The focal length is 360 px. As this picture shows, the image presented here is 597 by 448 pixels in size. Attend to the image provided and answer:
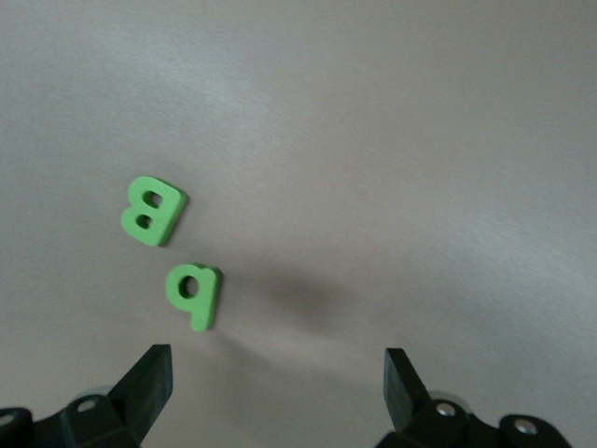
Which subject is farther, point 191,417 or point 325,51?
point 191,417

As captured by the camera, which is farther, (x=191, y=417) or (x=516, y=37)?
(x=191, y=417)

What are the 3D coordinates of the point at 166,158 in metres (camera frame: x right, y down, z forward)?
(-0.067, -0.035, 0.179)

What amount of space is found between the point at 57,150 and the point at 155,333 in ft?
0.346

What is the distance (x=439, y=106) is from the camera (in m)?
0.173

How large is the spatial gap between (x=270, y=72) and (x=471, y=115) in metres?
0.099

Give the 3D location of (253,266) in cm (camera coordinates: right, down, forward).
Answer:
(-2.4, 2.0, 18.4)

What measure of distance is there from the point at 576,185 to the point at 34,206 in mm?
273

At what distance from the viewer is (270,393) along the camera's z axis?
19.1 cm

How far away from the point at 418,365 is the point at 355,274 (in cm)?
5.8

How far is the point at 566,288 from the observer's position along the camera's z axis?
181 millimetres

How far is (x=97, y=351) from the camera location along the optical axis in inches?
7.53

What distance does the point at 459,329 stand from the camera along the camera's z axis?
18.5 centimetres

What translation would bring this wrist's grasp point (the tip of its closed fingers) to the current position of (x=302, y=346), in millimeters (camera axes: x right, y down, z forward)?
(11, 0, 24)

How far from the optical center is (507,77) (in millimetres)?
171

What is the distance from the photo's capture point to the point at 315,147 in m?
0.177

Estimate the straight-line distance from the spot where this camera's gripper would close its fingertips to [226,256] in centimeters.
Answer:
5.9

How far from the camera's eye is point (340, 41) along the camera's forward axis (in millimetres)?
171

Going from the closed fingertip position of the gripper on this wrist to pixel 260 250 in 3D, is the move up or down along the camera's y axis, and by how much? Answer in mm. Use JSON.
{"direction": "up", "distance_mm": 51}

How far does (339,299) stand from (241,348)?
0.189 ft

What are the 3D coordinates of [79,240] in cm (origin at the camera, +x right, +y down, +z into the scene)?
(-11.4, 0.6, 18.5)

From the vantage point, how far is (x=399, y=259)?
0.596 feet

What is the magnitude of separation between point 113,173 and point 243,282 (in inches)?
3.37

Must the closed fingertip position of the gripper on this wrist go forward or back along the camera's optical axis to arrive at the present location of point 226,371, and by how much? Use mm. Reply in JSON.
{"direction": "forward", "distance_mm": 26}
